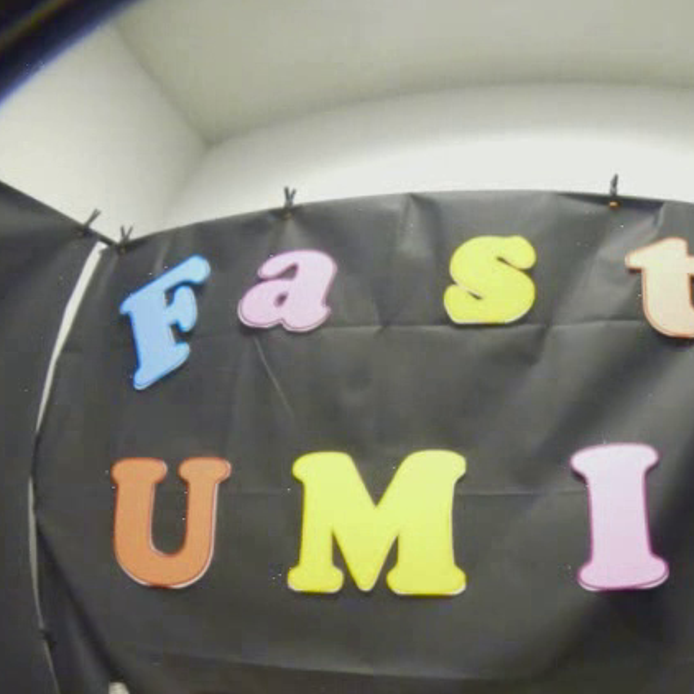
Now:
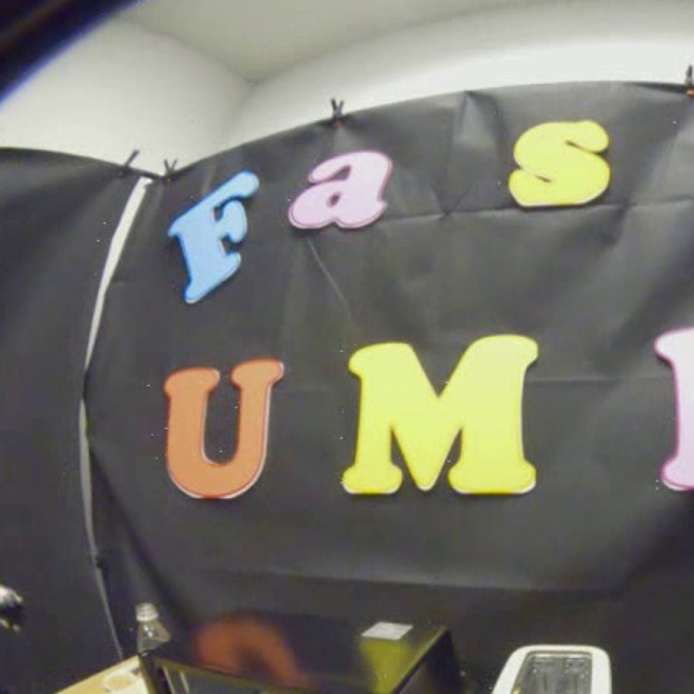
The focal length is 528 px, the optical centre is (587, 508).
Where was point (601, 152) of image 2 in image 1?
[527, 269]
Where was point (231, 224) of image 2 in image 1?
[181, 311]
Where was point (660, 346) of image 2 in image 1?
[575, 462]
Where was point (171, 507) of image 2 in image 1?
[119, 591]
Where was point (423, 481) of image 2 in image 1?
[363, 582]
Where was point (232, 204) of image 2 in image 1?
[183, 290]
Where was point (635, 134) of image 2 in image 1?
[560, 249]
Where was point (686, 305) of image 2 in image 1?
[599, 421]
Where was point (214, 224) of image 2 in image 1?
[165, 308]
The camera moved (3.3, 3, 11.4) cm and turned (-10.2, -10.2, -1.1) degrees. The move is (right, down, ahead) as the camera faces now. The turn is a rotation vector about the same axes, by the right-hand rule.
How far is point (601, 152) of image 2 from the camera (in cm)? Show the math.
Match in image 1: (527, 269)
Lens distortion: too large to triangulate
Depth ≈ 81.5 cm
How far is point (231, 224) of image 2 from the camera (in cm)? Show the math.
Match in image 1: (181, 311)
Lens distortion: too large to triangulate
Depth ≈ 80.3 cm
